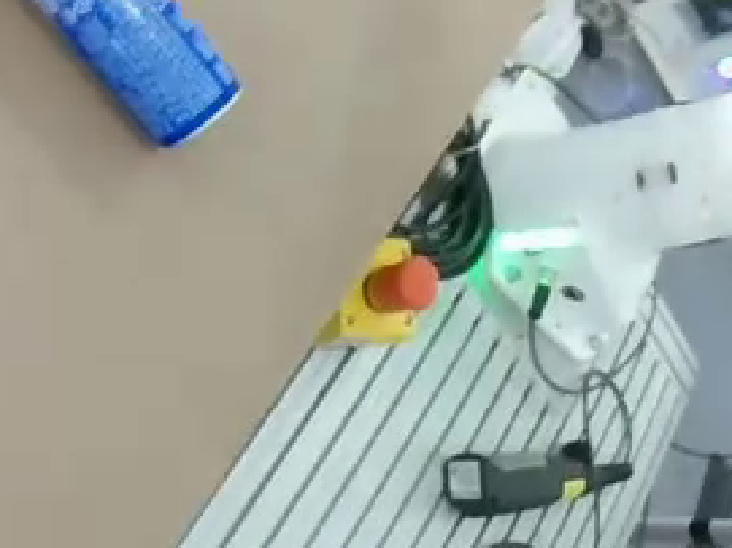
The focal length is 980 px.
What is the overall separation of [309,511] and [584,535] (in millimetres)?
341

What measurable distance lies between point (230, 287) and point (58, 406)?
0.117 meters

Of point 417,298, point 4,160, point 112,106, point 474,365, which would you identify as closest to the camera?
point 4,160

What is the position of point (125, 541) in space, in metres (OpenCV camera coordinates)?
(-0.114, 0.127, 0.444)

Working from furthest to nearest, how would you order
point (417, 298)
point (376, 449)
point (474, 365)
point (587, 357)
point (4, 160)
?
point (587, 357) → point (474, 365) → point (376, 449) → point (417, 298) → point (4, 160)

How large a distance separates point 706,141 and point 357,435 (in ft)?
1.144

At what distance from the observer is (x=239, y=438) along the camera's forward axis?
0.498m

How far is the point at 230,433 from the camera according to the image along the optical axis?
0.494 metres

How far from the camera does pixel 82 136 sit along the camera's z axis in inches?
18.11

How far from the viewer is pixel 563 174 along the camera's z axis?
0.809 m

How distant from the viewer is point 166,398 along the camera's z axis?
472mm

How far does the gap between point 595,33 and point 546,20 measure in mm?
336

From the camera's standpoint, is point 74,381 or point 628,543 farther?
point 628,543

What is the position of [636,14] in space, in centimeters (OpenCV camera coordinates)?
(78.0, -75.2, 269.5)

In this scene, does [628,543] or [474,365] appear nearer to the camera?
[474,365]

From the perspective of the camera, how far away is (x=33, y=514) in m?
0.414

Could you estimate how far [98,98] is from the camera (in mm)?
469

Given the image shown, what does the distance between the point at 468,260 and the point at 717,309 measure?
223.8 cm

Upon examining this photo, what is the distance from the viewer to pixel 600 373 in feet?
3.099

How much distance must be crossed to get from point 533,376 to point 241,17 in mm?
468

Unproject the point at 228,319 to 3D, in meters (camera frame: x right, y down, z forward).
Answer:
(-0.071, 0.023, 0.505)

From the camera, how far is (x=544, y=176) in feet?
2.690

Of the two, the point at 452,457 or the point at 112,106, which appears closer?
the point at 112,106
